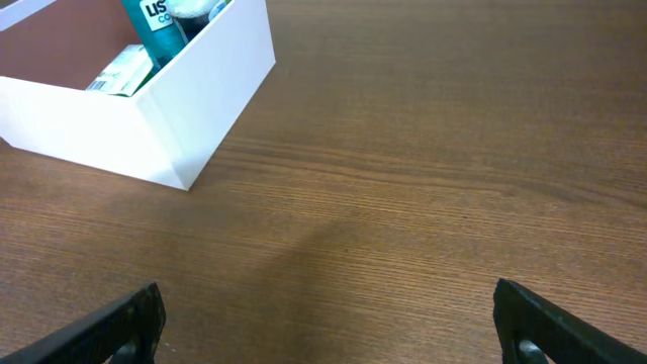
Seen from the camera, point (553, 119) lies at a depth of 302 mm.
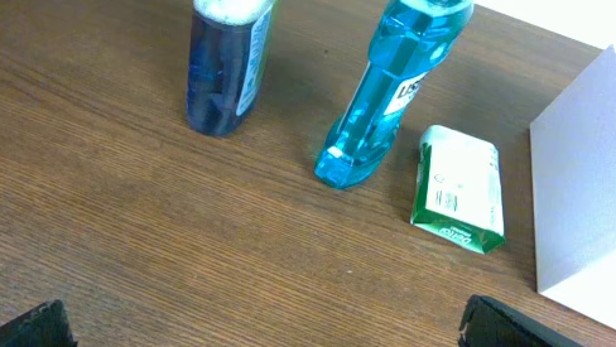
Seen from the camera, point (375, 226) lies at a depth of 278 mm.
